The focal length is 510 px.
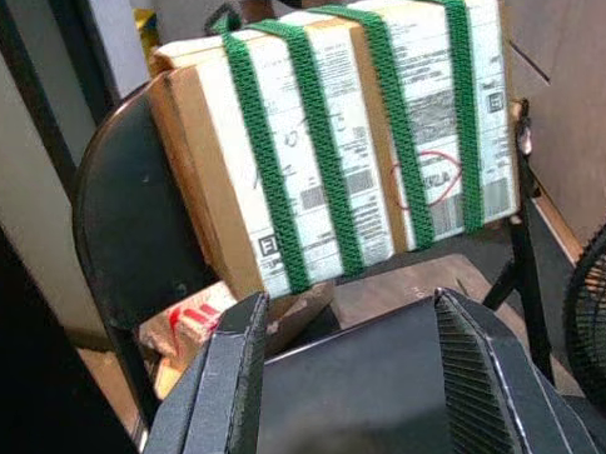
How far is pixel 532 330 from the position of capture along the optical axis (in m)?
0.555

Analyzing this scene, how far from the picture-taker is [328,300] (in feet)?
3.306

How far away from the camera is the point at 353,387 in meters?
0.555

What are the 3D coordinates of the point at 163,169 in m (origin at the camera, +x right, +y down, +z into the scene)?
(-0.108, -0.045, 0.396)

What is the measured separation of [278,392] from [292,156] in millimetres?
323

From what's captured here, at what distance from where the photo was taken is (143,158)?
15.31 inches

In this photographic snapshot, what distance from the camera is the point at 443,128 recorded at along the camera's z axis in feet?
1.189

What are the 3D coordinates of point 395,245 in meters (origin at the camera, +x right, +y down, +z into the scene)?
(0.067, 0.014, 0.368)

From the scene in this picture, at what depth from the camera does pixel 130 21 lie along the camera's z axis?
987 millimetres

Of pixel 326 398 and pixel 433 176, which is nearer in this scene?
pixel 433 176

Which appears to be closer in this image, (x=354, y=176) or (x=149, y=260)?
(x=354, y=176)

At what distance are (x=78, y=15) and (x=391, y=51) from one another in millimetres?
674

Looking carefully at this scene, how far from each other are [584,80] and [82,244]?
3.315 feet

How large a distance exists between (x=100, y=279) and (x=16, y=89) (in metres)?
0.470

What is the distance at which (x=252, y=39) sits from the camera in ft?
1.042

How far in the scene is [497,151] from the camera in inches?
15.14

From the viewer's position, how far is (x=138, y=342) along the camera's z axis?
0.417m

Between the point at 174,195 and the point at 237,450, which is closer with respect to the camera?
the point at 237,450

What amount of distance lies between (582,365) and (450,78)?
0.376m

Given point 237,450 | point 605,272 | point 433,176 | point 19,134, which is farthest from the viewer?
point 19,134

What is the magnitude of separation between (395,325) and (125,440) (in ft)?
1.173

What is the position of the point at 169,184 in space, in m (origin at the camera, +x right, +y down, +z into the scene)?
(-0.104, -0.034, 0.400)

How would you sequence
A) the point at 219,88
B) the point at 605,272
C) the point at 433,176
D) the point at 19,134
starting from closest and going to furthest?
the point at 219,88 < the point at 433,176 < the point at 605,272 < the point at 19,134
